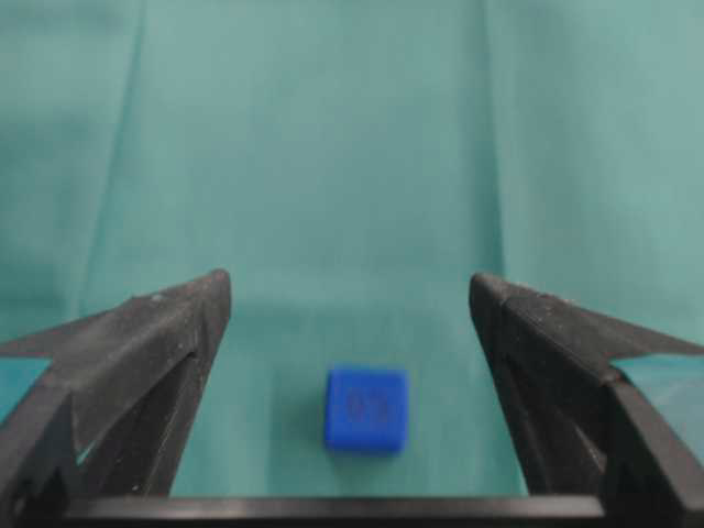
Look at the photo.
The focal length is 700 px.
Does the spot at pixel <91, 254> fall at a range of less than 180 mm from the camera? (Y/N)

N

checking depth order, the spot at pixel <549, 308> or the spot at pixel <484, 294> nearer the camera?

the spot at pixel <549, 308>

In terms of distance from the camera, does the spot at pixel <110, 155> exceed the spot at pixel <449, 460>? (Y/N)

Y

600 mm — is the spot at pixel <592, 81> closer than that to the camera? (Y/N)

Y

Let me know the depth of the spot at pixel <164, 135>. Give it in millimetres. Roughly is fine.

about 433 mm

Find the real distance, not the image one, between the spot at pixel <549, 308> and the spot at pixel <91, 254>. Give it in millimetres. Roughly is fine.

about 324 mm

Quick check: how far is the spot at pixel <449, 460> from the spot at pixel <592, 81> (millimetres)? Roughly is fine.

about 263 mm

